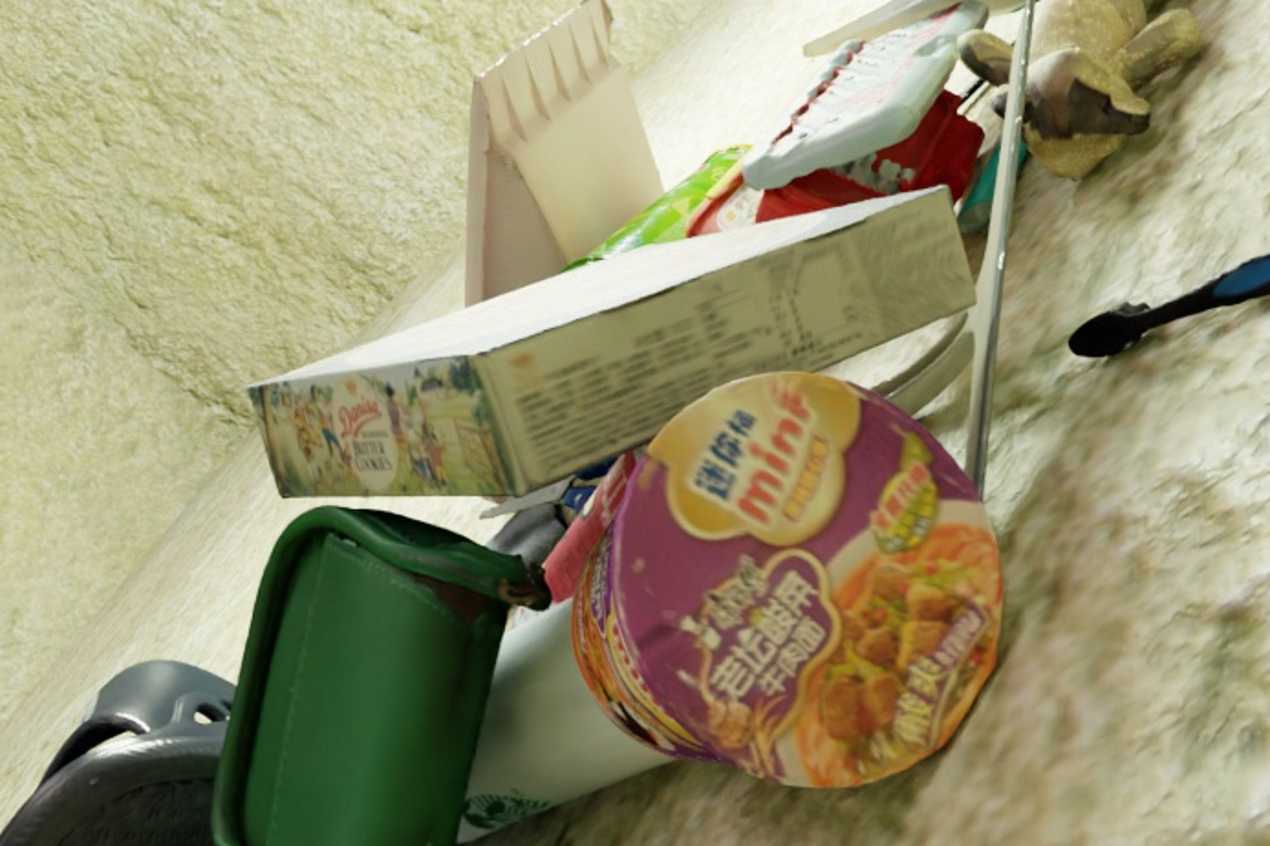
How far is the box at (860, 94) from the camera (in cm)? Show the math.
Endpoints: (746, 156), (978, 154)
Actual span ≈ 10.5 cm
Span in pixels = sqrt((978 - 746)^2 + (156 - 154)^2) = 232 px
Focal length ≈ 1680 px
Distance = focal length * actual span / span in pixels = 1680 * 10.5 / 232 = 76.0 cm
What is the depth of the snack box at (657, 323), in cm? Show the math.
Endpoints: (276, 483), (960, 235)
Actual span ≈ 24.3 cm
Span in pixels = sqrt((960 - 276)^2 + (483 - 235)^2) = 728 px
Distance = focal length * actual span / span in pixels = 1680 * 24.3 / 728 = 56.1 cm
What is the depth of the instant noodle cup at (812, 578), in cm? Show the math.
Endpoints: (571, 597), (1003, 594)
Actual span ≈ 12.4 cm
Span in pixels = sqrt((1003 - 571)^2 + (597 - 594)^2) = 432 px
Distance = focal length * actual span / span in pixels = 1680 * 12.4 / 432 = 48.2 cm
